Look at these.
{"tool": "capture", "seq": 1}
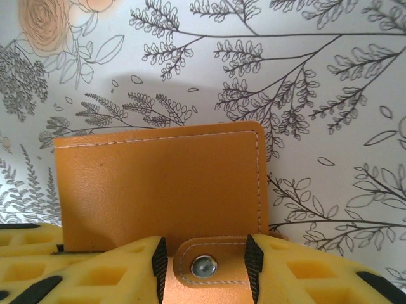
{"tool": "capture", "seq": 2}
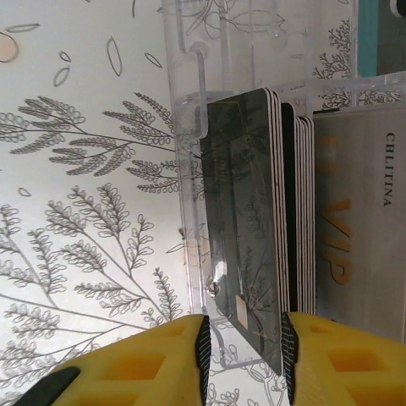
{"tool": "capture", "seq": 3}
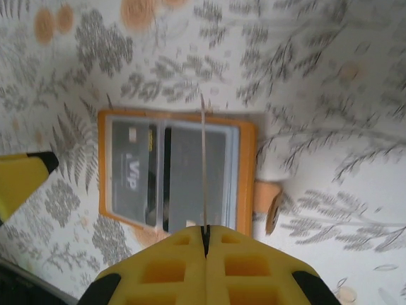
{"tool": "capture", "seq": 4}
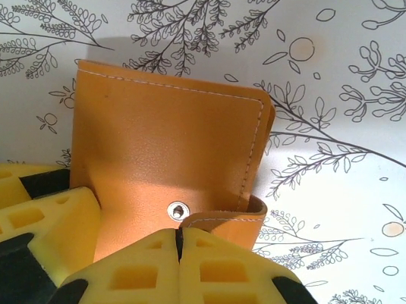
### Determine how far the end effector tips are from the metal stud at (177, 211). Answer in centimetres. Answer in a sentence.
Distance is 2.5 centimeters.

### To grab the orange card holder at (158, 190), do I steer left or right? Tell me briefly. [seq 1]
Easy: left.

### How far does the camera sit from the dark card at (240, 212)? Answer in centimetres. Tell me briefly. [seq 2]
About 10.8 centimeters.

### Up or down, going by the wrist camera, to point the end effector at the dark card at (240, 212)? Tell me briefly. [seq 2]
Up, in the image.

